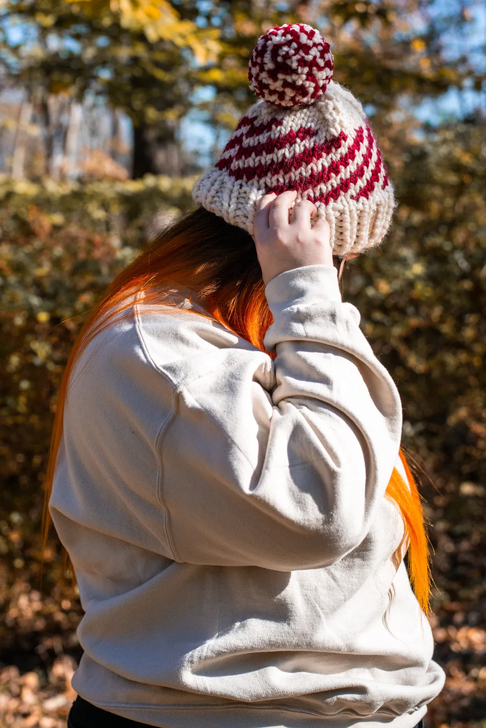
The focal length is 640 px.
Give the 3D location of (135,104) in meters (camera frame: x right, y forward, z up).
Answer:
(-0.96, 5.70, 2.31)

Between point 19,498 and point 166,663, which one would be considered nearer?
point 166,663

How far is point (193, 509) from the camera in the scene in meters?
1.02

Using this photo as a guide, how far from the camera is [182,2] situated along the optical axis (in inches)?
204

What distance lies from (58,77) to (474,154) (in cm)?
371

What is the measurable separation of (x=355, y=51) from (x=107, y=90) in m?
2.21

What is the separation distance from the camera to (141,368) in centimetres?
104

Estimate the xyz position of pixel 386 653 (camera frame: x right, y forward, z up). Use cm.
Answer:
(28, 125, -56)

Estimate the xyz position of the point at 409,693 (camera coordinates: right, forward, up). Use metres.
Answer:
(0.33, 1.28, -0.66)

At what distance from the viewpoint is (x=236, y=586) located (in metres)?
1.12

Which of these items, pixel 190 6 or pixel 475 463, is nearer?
pixel 475 463

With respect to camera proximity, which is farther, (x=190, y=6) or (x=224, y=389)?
(x=190, y=6)

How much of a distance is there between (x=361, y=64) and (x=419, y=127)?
2.23ft

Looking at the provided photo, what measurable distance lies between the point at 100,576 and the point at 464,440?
321cm

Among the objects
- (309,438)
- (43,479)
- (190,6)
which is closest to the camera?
(309,438)

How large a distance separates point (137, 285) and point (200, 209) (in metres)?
0.25

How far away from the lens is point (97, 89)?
6020 millimetres

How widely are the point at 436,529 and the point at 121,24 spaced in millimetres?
3592

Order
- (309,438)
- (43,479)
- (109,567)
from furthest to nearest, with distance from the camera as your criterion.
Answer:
(43,479), (109,567), (309,438)

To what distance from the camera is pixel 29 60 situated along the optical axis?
645 centimetres

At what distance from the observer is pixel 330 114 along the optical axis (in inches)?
49.9

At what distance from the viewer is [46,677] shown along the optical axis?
374 cm

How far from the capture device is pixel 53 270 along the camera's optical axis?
3525mm
